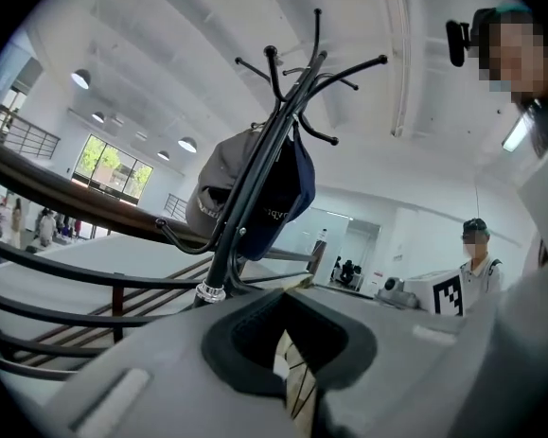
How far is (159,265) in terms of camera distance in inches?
65.84

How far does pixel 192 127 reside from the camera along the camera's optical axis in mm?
3697

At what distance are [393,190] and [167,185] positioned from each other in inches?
281.08

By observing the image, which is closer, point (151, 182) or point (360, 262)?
point (360, 262)

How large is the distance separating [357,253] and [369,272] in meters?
1.004

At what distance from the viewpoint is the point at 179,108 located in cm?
296.2

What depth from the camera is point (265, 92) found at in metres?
2.346

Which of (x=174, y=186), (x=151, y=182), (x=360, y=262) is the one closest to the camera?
(x=360, y=262)

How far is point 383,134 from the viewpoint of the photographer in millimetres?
1900

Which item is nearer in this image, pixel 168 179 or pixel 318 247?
pixel 318 247

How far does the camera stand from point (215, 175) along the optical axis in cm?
24.7

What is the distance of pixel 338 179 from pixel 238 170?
221.7cm

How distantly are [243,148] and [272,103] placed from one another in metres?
3.330

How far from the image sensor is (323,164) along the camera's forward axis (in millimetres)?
2309

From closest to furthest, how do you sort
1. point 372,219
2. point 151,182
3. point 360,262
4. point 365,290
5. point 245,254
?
point 245,254
point 365,290
point 372,219
point 360,262
point 151,182

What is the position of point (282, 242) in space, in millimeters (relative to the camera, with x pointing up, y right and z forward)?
(-690, 245, 4101)

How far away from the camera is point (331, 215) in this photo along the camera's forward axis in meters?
3.702

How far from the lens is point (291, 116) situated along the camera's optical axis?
0.243m

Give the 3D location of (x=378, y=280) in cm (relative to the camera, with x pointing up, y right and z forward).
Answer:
(-128.1, 212.1, 238.8)

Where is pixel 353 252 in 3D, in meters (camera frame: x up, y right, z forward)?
(-0.948, 2.236, 3.643)

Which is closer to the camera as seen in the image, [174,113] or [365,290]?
[365,290]

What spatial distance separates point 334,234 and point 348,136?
2345 millimetres

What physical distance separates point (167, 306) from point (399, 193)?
3.683m
